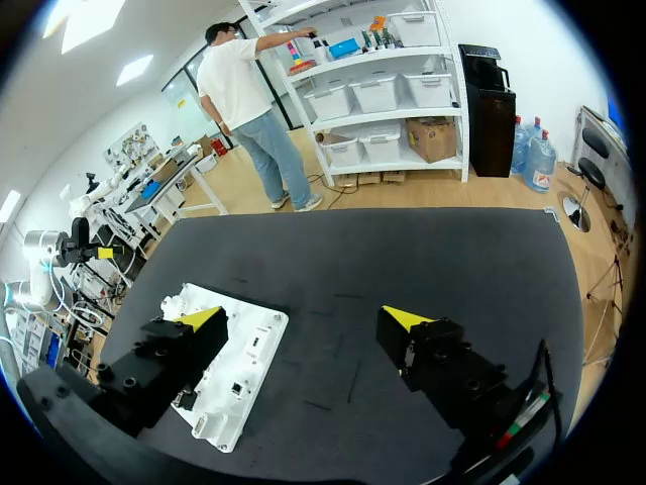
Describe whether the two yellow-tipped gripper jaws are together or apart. The two jaws are spread apart.
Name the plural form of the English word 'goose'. Geese
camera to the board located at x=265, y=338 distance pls Around 263 mm.
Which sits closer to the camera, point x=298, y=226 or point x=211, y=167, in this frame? Point x=298, y=226.
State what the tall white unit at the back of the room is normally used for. Storing things on shelves
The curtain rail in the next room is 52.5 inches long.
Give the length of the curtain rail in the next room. The curtain rail is 52.5 inches long.
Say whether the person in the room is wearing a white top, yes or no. Yes, they are
